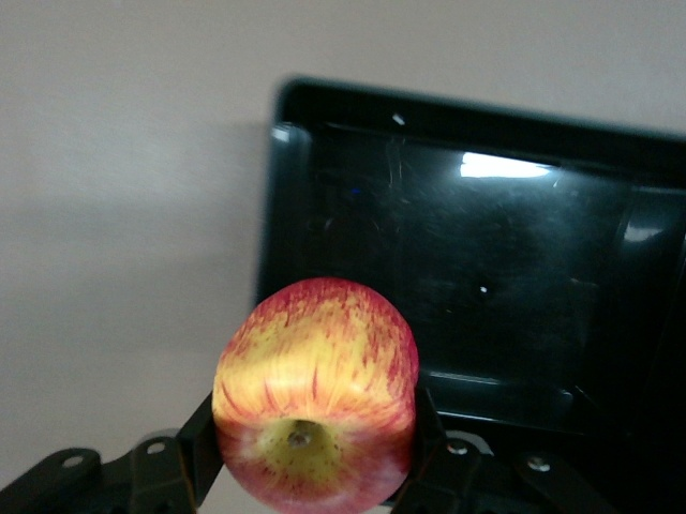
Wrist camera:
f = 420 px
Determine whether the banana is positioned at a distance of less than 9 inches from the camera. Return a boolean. no banana in view
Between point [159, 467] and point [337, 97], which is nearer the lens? point [159, 467]
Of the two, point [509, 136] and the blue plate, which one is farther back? blue plate not visible
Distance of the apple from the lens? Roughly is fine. ~4 inches
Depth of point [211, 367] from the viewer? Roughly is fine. ~14 inches
